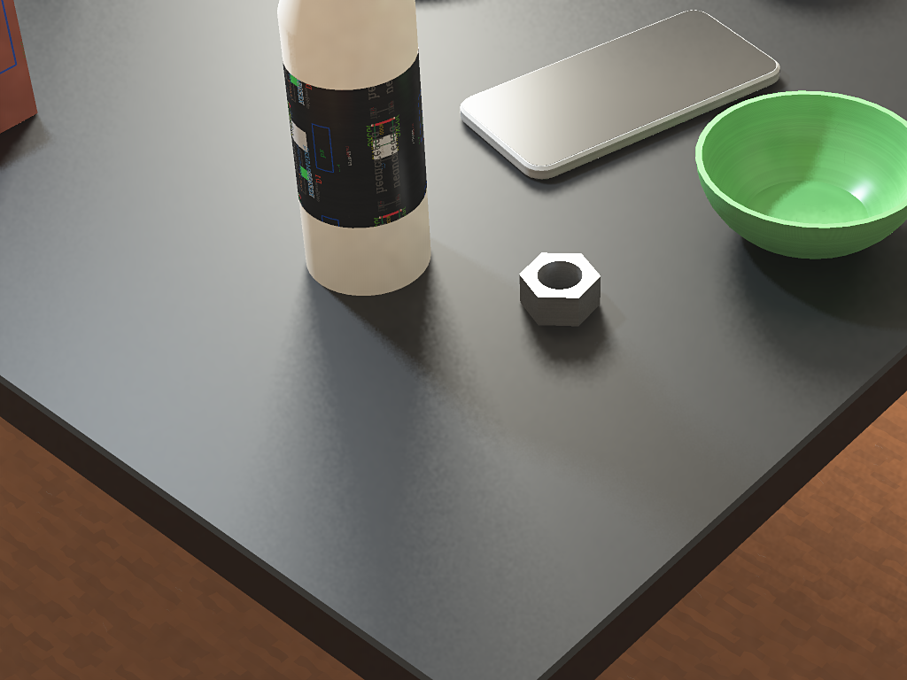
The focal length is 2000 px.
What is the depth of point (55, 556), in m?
1.93
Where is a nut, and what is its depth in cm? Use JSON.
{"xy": [560, 289], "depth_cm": 93.2}
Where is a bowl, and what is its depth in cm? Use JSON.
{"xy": [806, 172], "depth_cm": 98.1}
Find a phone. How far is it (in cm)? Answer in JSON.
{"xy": [617, 93], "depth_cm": 103.8}
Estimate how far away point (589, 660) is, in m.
0.78
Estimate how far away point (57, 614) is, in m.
1.87
